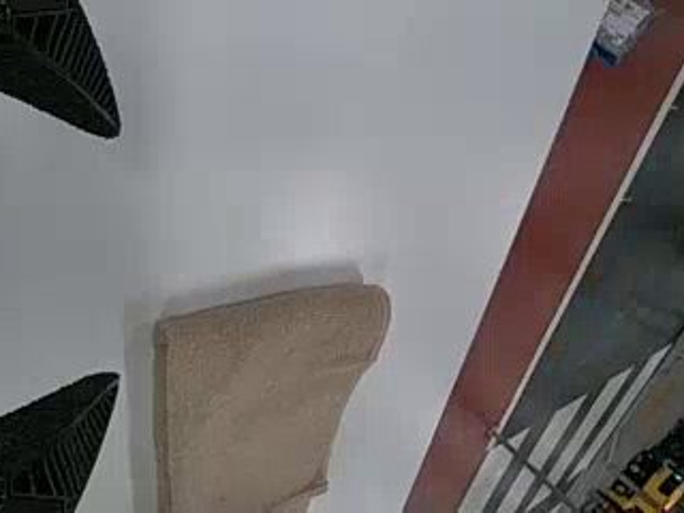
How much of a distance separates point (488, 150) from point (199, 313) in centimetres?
26.4

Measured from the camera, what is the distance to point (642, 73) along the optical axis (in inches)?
85.58

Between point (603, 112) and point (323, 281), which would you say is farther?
point (603, 112)

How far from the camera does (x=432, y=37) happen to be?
0.988 feet

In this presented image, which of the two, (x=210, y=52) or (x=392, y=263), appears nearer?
(x=210, y=52)

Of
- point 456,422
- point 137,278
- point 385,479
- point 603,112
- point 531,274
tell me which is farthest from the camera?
point 456,422

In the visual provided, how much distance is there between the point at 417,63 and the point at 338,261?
14.9 centimetres

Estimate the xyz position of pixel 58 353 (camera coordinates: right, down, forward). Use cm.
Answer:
(-16.4, 5.6, 25.3)

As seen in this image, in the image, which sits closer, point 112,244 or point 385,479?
point 112,244

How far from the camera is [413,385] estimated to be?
526 mm

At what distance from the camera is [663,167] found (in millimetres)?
2846

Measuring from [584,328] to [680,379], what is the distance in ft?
13.61

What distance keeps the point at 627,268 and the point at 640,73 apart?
5.200ft

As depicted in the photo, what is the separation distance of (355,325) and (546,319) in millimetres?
2872

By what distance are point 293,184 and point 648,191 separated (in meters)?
3.18

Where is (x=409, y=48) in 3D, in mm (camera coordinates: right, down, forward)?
(42, -132, 295)

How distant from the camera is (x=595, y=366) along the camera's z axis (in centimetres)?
403.0

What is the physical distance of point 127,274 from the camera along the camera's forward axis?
0.838ft

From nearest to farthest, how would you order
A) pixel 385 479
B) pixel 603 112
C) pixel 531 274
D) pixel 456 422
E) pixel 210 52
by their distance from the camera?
1. pixel 210 52
2. pixel 385 479
3. pixel 603 112
4. pixel 531 274
5. pixel 456 422

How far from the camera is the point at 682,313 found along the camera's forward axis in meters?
4.99

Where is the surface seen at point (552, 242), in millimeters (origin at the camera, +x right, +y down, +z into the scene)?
(1075, -72, 2469)

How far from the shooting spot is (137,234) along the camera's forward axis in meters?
0.25

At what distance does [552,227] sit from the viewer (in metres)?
2.39
